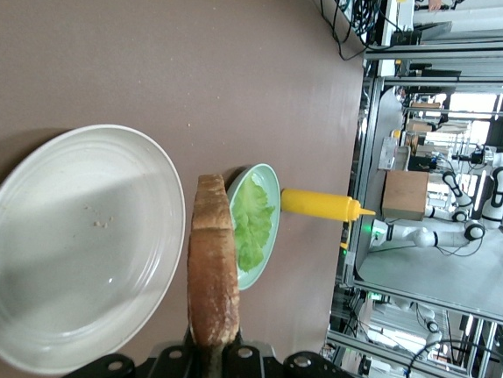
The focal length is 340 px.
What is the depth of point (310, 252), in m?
1.009
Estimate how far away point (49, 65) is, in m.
0.240
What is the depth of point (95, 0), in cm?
26.3
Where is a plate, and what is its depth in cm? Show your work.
Position in the image: (60, 248)
Edge pixels: (18, 367), (136, 131)
Apparent size = √((136 - 18)² + (367 - 131)²) = 264 px
Physical size ≈ 19.3 cm
Distance from the camera = focal length × physical size / apparent size = 340 × 19.3 / 264 = 24.9 cm
